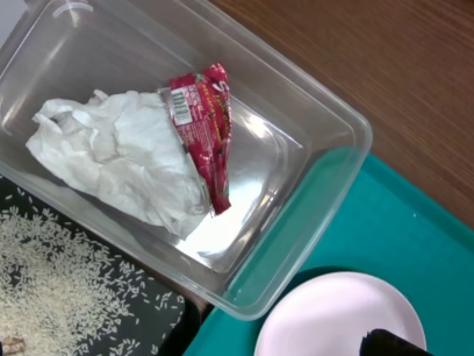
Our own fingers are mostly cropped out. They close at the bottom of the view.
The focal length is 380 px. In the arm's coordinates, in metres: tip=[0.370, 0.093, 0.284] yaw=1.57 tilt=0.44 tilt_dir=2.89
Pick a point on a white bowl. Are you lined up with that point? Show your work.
White bowl: at (345, 304)
Spot straight below the gripper: (148, 234)
Gap right in the image ≈ 0.208 m
Gap up in the image ≈ -0.074 m
Image right, in the arm's axes = (cos(yaw), sin(yaw)) = (cos(1.57), sin(1.57)) = (0.001, 1.000)
Image up, in the arm's axes = (-sin(yaw), cos(yaw)) = (-1.000, 0.001)
Move = gap right * image right + gap up * image up = 0.208 * (0.001, 1.000) + (-0.074) * (-1.000, 0.001) = (0.074, 0.208) m
Goal = tip + move = (0.370, 0.093) + (0.074, 0.208) = (0.444, 0.301) m
Length of the move = sqrt(0.074^2 + 0.208^2) = 0.221 m
Lined up (within 0.02 m)? 0.221 >= 0.02, so no
